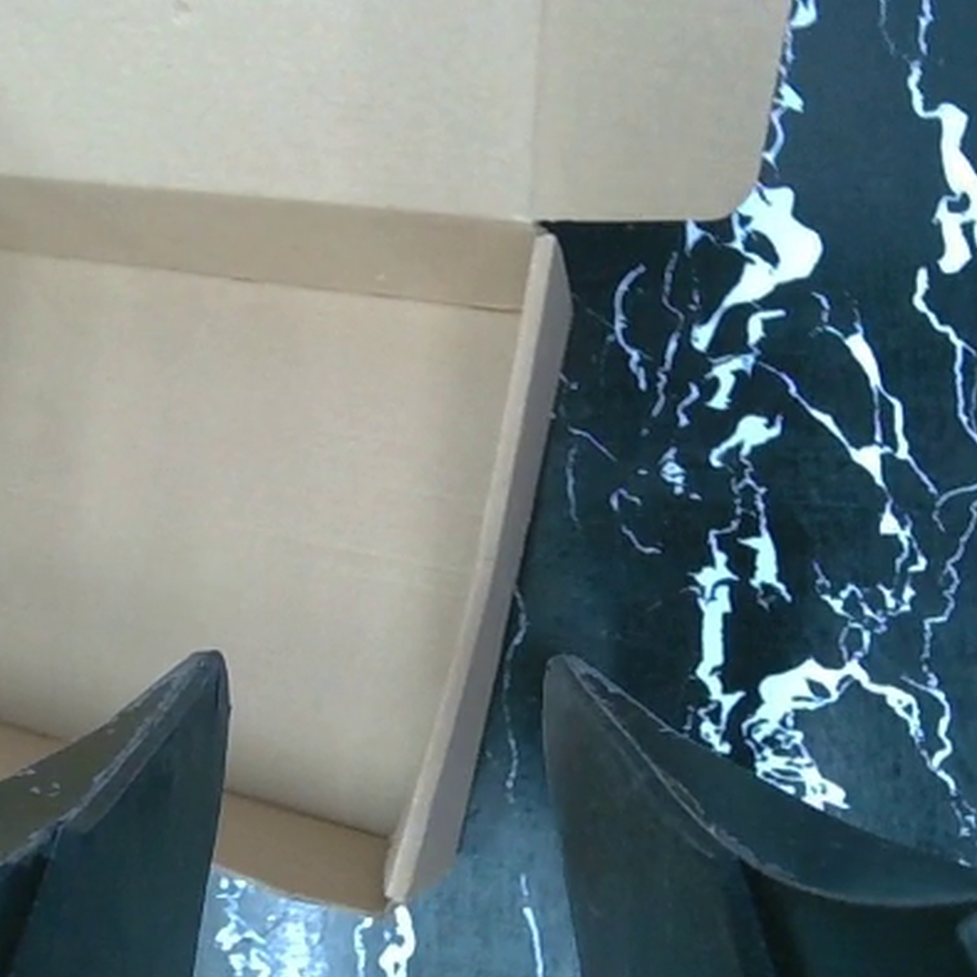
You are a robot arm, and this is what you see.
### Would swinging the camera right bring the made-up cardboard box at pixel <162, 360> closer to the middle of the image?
no

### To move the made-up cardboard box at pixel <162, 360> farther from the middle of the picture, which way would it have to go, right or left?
left

